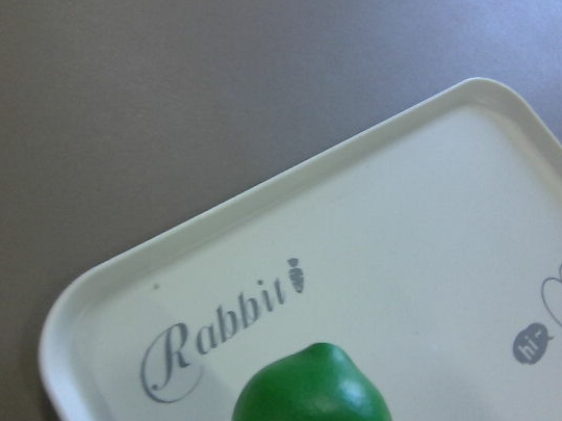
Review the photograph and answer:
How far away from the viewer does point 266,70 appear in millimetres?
275

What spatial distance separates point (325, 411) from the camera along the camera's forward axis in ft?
0.386

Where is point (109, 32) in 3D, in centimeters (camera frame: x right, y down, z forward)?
(-8.9, -9.3, 25.4)

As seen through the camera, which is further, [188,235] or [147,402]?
[188,235]

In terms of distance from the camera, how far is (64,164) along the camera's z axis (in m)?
0.217

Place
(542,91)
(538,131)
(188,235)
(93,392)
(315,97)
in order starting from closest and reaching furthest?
(93,392)
(188,235)
(315,97)
(538,131)
(542,91)

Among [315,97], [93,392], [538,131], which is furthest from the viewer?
[538,131]

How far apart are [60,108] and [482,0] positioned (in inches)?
11.98

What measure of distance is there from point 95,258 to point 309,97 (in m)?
0.146

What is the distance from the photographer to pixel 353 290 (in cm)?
23.4

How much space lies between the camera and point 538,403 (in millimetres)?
239

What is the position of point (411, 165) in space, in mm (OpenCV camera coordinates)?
(74, -25, 277)

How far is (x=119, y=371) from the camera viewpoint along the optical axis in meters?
0.187

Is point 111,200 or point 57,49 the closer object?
point 111,200

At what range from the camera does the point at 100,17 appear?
0.256m

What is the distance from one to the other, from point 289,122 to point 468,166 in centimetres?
11.1

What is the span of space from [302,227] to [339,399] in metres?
0.126

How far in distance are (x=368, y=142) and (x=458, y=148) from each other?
0.063 m

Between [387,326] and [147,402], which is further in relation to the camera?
[387,326]

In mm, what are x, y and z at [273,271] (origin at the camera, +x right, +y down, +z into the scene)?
(-4, 29, 225)

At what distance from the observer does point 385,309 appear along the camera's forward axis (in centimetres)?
23.5

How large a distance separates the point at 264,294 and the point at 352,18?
0.635 ft

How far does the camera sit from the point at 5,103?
0.726 feet
